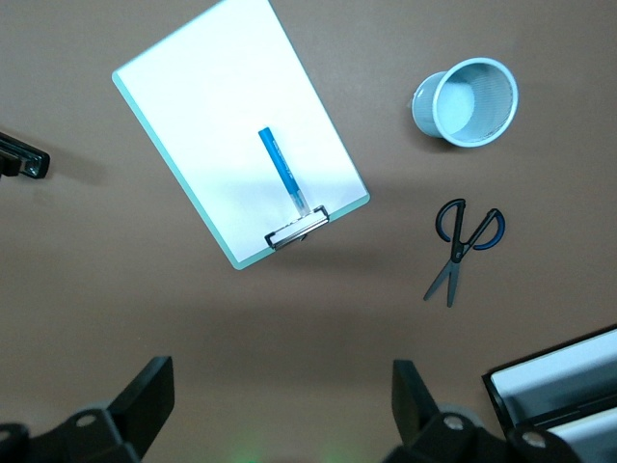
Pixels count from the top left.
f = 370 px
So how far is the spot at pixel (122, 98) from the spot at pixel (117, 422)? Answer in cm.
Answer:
47.9 cm
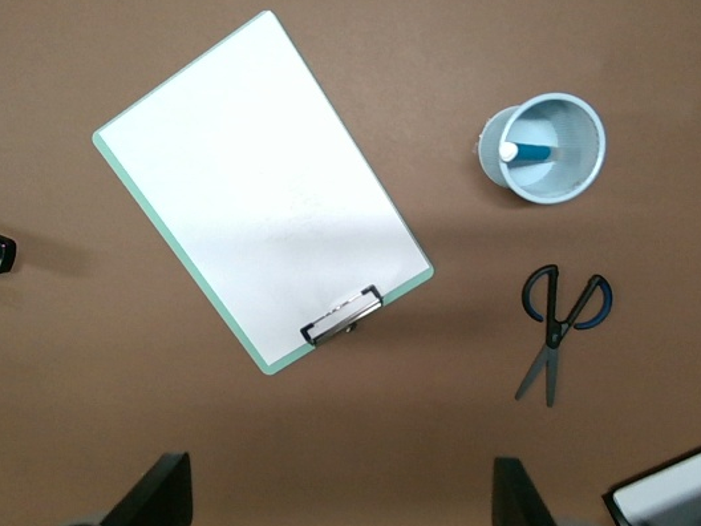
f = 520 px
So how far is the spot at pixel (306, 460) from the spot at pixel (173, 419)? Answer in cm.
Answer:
16.0 cm
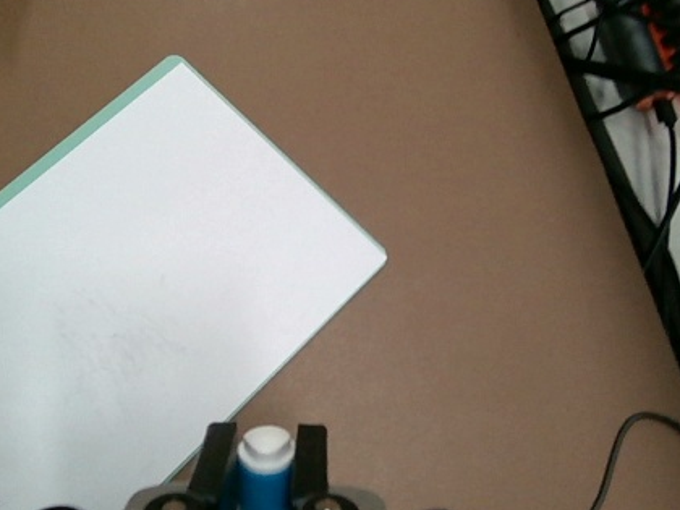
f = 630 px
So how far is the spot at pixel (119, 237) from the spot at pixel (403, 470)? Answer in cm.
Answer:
24.1 cm
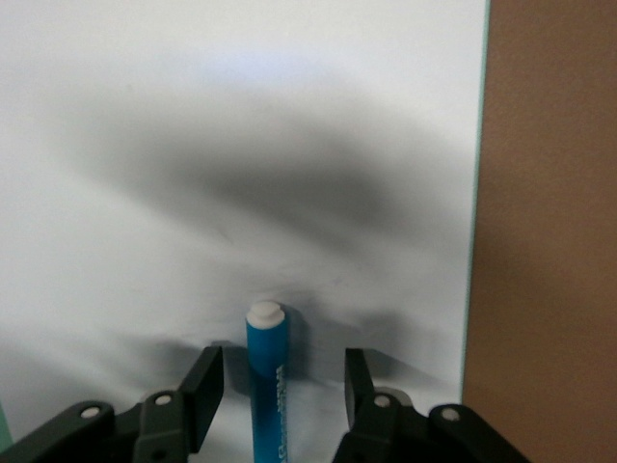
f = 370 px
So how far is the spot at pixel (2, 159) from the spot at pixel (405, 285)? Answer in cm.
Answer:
16.4 cm
